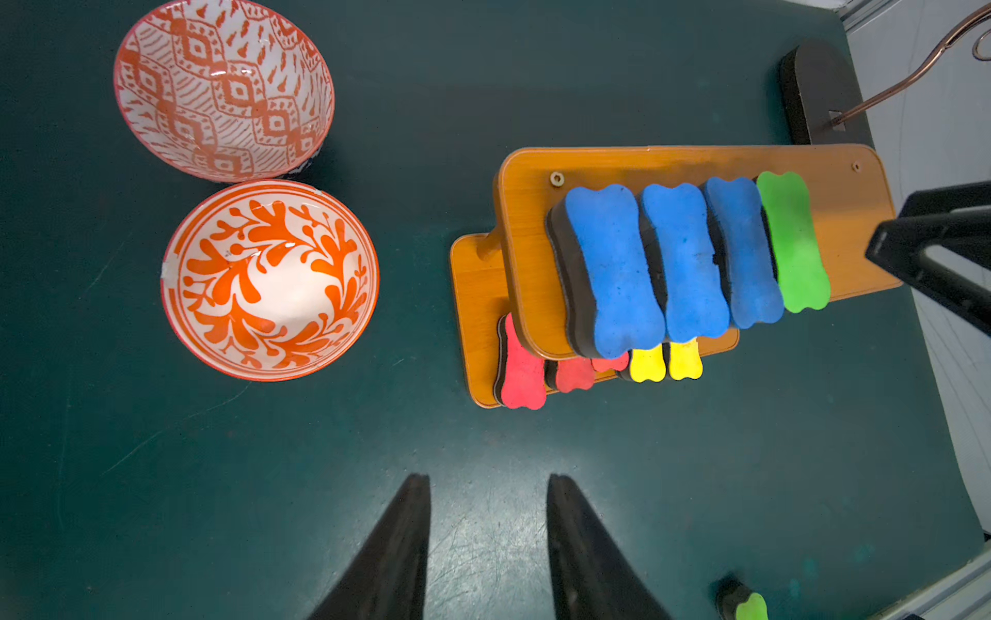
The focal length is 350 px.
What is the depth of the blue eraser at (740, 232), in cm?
16.0
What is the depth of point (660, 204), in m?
0.160
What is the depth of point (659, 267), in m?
0.157
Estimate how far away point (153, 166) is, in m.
0.244
